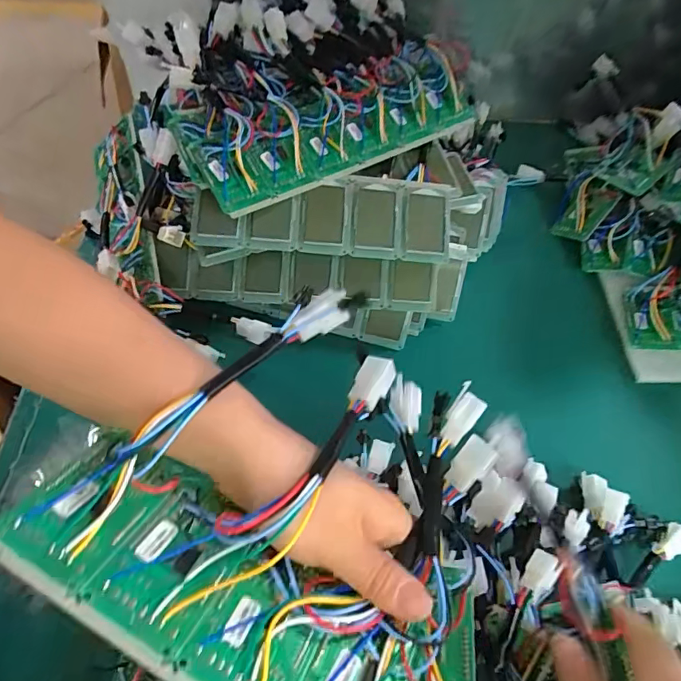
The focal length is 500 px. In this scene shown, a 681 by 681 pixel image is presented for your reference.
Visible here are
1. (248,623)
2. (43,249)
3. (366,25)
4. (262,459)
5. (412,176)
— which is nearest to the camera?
(248,623)

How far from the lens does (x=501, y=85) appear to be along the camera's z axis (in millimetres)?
752

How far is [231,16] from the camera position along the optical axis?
1.796ft

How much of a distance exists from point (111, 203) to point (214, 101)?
165 millimetres

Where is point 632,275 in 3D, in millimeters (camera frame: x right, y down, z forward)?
(323, -72, 557)

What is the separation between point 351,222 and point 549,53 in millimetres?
473

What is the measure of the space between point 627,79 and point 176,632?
0.890 meters

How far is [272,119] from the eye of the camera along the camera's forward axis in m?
0.484

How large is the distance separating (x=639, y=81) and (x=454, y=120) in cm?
42.7

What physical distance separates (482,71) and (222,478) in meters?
0.744

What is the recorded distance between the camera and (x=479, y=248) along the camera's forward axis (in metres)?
0.573

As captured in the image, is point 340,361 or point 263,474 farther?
point 340,361

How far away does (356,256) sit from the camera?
19.05 inches

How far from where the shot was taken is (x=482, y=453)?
0.278m

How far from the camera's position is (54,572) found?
215 mm

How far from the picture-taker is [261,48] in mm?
513

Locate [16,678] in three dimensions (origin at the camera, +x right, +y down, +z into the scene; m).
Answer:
(-0.237, 0.247, 0.368)

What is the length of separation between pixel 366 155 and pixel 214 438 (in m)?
0.350

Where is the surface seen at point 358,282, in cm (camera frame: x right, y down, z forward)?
(1.7, -5.6, 48.9)

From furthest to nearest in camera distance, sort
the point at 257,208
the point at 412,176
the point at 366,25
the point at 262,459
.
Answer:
the point at 366,25
the point at 412,176
the point at 257,208
the point at 262,459

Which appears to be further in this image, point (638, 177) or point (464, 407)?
point (638, 177)

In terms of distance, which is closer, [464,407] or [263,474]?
[263,474]

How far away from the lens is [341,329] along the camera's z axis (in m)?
0.518
